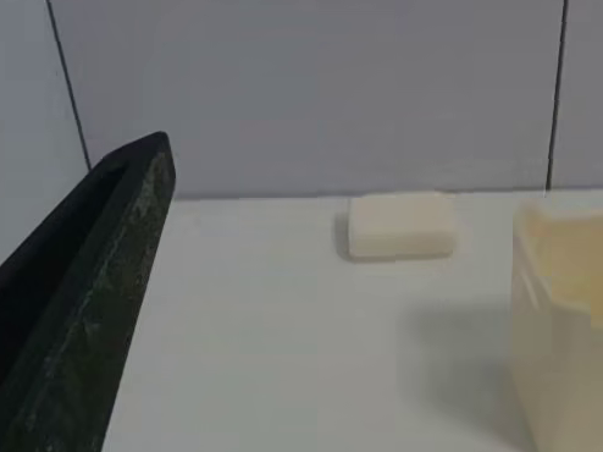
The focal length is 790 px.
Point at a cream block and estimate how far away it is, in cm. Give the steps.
Position in the image: (402, 224)
Edge pixels: (342, 229), (456, 224)
Apparent size = √((456 - 342)² + (229 - 224)²) = 114 px
Real size ≈ 8.8 cm
Depth = focal length × real size / apparent size = 790 × 8.8 / 114 = 61.0 cm
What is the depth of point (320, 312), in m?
0.56
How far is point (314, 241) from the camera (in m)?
0.64
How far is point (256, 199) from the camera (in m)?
0.69
